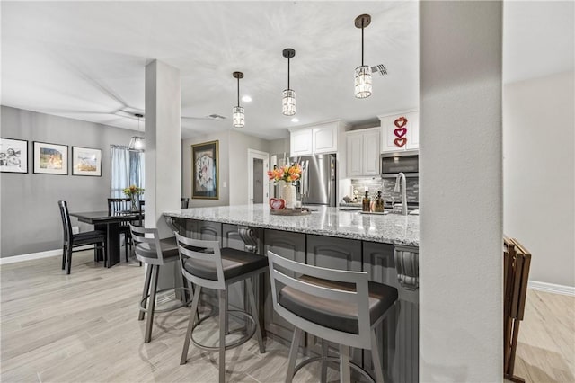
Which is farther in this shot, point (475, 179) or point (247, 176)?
point (247, 176)

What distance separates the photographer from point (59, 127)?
432 cm

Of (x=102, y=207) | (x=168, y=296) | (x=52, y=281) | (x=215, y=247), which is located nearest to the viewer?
(x=215, y=247)

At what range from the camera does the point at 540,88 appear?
2887mm

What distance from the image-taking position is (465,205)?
78 centimetres

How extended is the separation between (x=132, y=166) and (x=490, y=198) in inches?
232

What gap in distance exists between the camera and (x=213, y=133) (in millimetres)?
5672

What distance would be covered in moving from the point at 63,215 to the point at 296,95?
366 centimetres

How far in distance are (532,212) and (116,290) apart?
483 cm

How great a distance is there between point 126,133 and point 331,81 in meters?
4.37

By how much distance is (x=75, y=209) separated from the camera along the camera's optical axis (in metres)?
4.53

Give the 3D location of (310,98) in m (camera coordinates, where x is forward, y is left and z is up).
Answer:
(3.55, -0.32, 1.30)

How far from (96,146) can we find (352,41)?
489 centimetres

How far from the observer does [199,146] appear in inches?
235

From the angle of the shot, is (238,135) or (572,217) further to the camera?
(238,135)

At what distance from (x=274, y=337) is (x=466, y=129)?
1.85 metres

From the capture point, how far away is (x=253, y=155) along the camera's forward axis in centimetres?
610

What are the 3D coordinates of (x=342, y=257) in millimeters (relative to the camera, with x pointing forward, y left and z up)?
(1525, -331, -396)

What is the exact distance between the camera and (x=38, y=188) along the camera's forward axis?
4.13m

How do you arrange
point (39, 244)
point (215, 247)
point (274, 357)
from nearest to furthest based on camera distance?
point (215, 247) → point (274, 357) → point (39, 244)

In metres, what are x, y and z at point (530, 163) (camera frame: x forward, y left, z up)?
(2.94, -2.81, 0.33)

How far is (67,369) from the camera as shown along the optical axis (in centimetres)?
164

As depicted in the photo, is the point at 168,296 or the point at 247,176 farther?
the point at 247,176
